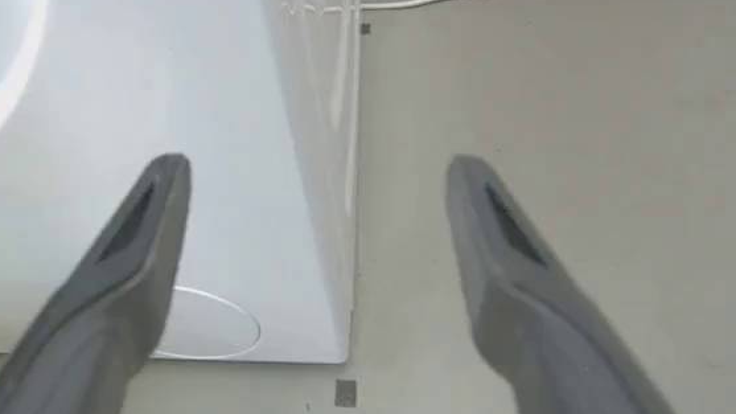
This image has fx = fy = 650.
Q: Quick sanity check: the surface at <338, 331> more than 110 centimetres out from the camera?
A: no
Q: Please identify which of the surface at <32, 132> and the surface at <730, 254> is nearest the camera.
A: the surface at <32, 132>
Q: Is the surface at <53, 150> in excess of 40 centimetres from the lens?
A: no
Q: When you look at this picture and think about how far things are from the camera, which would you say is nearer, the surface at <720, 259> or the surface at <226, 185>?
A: the surface at <226, 185>
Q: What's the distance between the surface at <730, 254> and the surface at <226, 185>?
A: 44.3 centimetres
